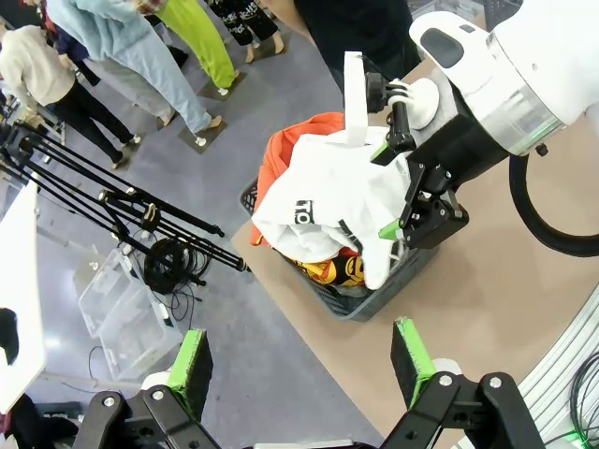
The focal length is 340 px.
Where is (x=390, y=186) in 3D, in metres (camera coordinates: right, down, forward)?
(0.117, -0.050, 0.421)

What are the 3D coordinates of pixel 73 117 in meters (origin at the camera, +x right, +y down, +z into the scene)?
(-1.715, -0.824, 2.080)

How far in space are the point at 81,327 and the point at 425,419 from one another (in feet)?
8.975

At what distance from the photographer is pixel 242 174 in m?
1.992

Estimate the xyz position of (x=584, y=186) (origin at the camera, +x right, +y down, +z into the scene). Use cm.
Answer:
(53.9, -7.4, 47.3)

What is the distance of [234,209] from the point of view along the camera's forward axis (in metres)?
1.914

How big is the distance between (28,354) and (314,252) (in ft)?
3.971

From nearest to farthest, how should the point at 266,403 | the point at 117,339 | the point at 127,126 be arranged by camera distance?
the point at 266,403, the point at 117,339, the point at 127,126

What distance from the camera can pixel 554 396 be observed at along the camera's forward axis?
37.7 centimetres

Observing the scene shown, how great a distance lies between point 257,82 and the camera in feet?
7.537

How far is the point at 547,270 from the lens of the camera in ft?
1.511

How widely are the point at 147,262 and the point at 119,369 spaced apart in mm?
695

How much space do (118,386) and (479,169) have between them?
1.793m

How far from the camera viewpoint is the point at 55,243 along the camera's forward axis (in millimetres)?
2712

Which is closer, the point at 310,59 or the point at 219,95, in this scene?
the point at 310,59

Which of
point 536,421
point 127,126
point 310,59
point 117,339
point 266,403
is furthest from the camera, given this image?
point 127,126

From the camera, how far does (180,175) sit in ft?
7.294

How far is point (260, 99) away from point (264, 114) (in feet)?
0.548

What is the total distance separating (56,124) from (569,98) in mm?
4532

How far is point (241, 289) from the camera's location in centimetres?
169.8

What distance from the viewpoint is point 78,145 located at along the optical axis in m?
3.140

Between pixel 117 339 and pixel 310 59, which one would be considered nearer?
pixel 117 339

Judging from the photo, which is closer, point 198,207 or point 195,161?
point 198,207
